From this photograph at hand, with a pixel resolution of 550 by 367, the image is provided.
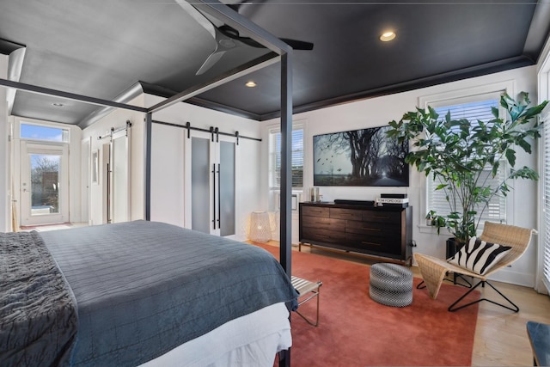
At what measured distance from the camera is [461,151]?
10.2 ft

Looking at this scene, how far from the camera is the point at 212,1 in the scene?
4.30 ft

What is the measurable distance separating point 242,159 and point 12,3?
3.69 metres

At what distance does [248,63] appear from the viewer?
6.42 ft

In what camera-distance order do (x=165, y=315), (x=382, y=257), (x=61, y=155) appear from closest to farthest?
1. (x=165, y=315)
2. (x=382, y=257)
3. (x=61, y=155)

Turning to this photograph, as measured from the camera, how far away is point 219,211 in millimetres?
4918

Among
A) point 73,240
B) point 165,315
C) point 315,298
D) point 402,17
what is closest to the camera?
point 165,315

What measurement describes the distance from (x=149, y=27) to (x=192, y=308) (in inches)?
97.7

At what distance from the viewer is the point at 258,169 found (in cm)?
575

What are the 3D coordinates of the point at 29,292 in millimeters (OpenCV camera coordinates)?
(-930, 414, 1001)

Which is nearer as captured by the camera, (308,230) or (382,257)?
(382,257)

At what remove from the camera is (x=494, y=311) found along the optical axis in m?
2.48

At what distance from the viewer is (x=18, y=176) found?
609 centimetres

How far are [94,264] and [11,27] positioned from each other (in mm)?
2689

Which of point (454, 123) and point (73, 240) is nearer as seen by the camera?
point (73, 240)

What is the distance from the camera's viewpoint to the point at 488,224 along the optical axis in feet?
9.68

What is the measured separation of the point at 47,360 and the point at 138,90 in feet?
12.8

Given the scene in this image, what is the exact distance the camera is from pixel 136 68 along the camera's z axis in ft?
10.9

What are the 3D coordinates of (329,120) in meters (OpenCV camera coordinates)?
(0.97, -1.12, 4.72)

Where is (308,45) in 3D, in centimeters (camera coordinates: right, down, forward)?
(34, -142, 274)

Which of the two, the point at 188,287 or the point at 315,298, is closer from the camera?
the point at 188,287

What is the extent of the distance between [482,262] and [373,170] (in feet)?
6.49

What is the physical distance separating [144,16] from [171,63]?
0.89 m
